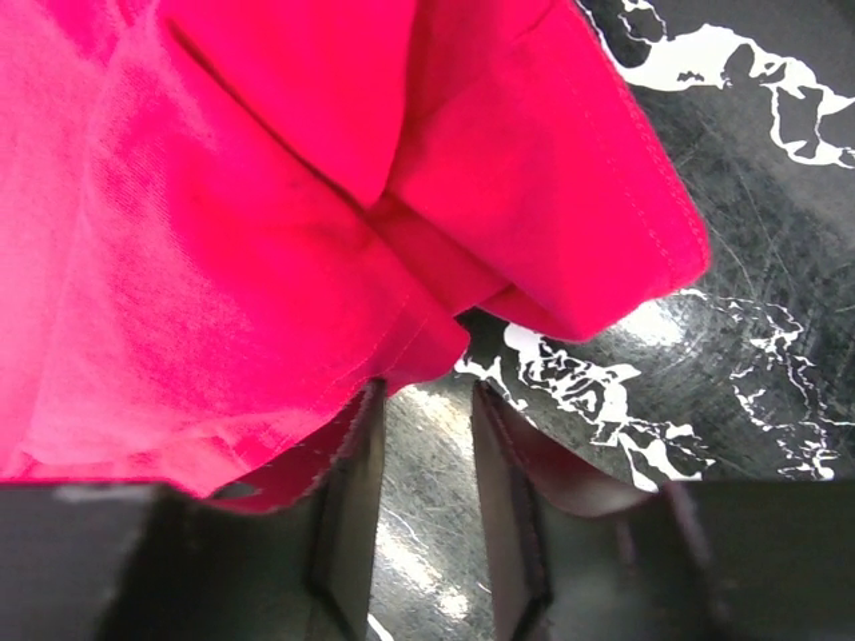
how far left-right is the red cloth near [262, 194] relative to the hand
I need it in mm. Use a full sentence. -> Compared with the fingertips, the red cloth near [262, 194] sits off to the side by 36 millimetres to the left.
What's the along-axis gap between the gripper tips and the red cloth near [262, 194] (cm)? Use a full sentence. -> The axial distance from the jaws to the red cloth near [262, 194] is 1.6 centimetres.
